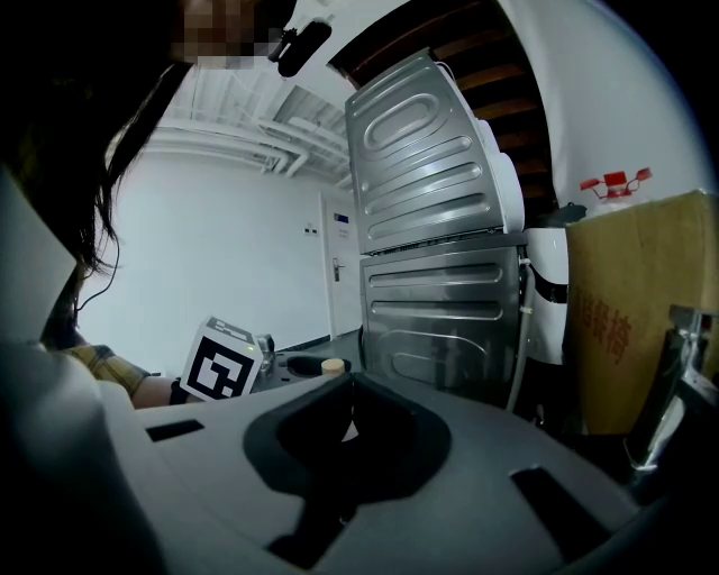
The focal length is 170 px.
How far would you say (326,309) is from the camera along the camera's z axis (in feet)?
7.042

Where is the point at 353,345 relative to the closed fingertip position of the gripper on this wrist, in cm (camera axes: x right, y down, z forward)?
(-3.9, 59.8, 188.7)

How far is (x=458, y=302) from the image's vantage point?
0.401 meters

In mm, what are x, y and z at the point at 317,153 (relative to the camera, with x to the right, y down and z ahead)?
(-466, -1621, 1649)

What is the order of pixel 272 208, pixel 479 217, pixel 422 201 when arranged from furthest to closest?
pixel 272 208 → pixel 422 201 → pixel 479 217

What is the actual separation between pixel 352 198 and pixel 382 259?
7.818 feet

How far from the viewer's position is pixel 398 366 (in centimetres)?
54.8

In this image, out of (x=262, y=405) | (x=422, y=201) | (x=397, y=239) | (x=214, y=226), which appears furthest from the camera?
(x=214, y=226)

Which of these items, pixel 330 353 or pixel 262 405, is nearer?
pixel 262 405

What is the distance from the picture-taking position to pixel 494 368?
34.0 centimetres

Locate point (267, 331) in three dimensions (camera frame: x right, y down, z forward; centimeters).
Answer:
(-93.2, 42.4, 163.9)

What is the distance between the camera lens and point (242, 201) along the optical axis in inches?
56.71

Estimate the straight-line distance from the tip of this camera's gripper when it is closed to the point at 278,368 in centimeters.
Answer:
11.4

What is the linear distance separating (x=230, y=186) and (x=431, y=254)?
6.561 ft

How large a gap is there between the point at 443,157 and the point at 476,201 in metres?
0.161

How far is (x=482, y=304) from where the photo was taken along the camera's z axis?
14.16 inches

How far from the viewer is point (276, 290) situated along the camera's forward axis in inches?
67.91

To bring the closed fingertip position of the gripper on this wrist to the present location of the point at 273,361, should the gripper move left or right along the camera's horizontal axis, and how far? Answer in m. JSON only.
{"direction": "left", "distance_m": 0.094}

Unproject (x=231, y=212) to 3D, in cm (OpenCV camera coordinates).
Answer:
(-124.2, -78.1, 138.0)

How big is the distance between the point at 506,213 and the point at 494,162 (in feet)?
0.499

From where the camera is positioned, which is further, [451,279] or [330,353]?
[330,353]

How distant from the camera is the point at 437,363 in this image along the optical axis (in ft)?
1.483

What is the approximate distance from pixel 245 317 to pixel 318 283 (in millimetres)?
921

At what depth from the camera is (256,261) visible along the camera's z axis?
62.01 inches

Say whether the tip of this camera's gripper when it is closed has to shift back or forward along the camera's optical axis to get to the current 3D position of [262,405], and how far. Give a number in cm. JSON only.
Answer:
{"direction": "back", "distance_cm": 4.7}

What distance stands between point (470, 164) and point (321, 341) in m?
2.131

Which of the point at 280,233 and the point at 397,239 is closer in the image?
the point at 397,239
